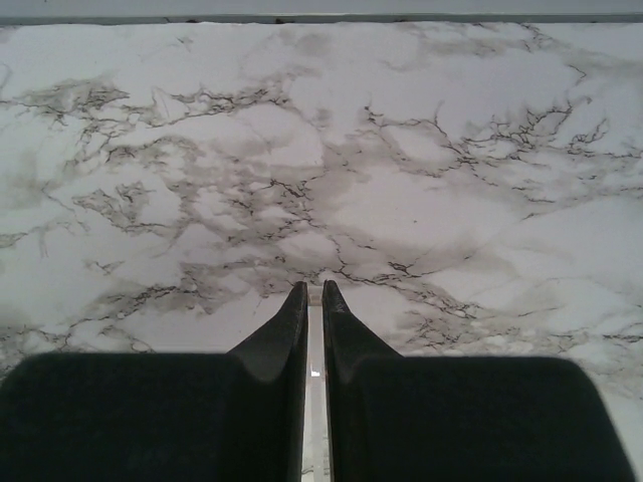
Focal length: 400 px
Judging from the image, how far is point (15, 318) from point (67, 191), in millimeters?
Estimated: 116 millimeters.
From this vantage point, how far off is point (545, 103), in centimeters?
That's 28.3 centimeters.
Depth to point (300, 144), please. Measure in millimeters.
It's roughly 308 millimeters from the lens.
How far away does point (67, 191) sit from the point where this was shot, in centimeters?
It's about 33.5 centimeters away.
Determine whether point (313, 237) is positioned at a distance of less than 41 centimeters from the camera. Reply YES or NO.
YES
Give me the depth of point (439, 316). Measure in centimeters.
It's about 28.0 centimeters away.
